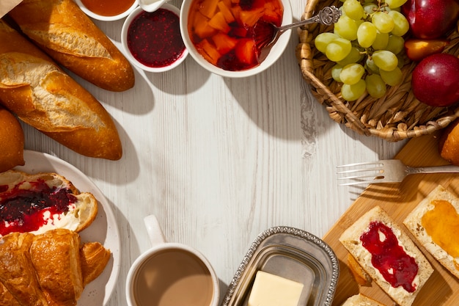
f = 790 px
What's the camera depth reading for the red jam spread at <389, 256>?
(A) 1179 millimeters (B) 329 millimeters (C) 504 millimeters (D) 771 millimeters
D

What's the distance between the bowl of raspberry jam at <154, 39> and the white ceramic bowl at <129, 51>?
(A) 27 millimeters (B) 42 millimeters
A

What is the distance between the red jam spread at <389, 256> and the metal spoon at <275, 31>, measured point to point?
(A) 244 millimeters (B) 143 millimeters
A

